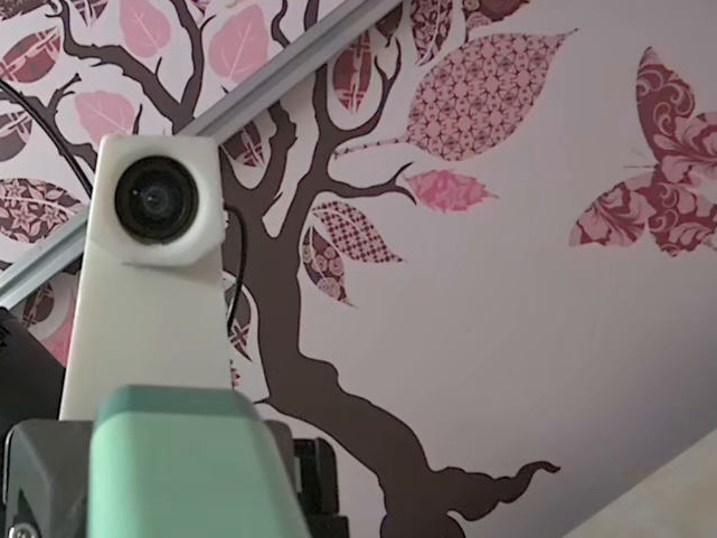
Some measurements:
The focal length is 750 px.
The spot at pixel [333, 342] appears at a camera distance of 72.3 cm.
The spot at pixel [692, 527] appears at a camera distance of 64.0 cm.
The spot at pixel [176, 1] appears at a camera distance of 66.7 cm.
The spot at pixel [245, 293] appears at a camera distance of 69.9 cm.
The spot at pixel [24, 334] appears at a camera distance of 25.6 cm.
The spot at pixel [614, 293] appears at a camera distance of 78.6 cm.
